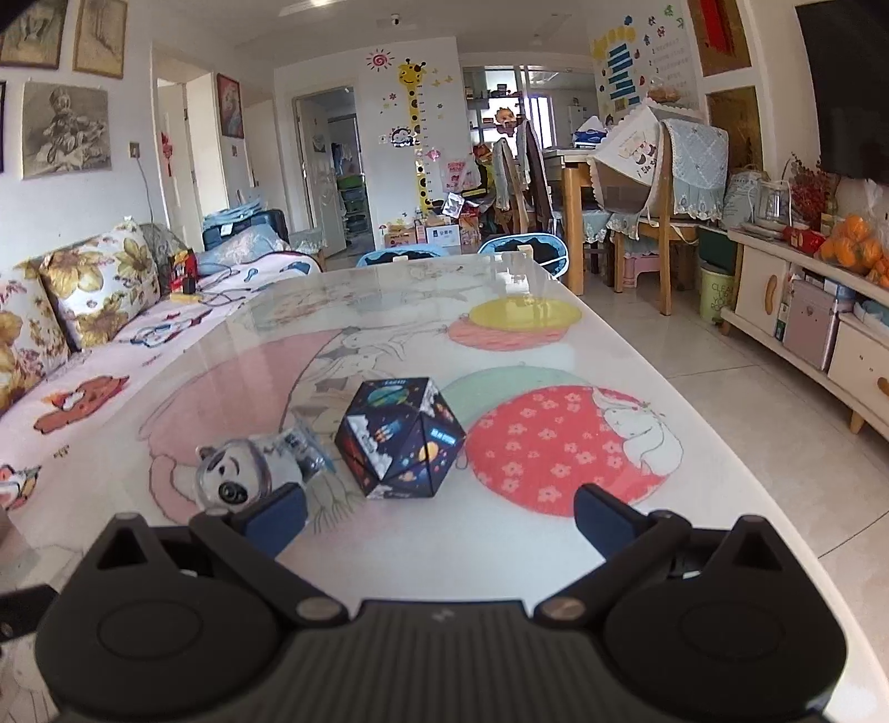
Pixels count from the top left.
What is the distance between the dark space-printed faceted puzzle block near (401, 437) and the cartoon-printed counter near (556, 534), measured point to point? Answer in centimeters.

approximately 8.2 centimeters

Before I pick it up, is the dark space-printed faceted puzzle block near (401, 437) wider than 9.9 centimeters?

no

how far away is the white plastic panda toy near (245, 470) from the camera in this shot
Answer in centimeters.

approximately 17.4 centimeters

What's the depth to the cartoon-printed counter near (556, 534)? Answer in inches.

approximately 6.8 inches

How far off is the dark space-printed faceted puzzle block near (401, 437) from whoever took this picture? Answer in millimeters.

approximately 184 millimeters

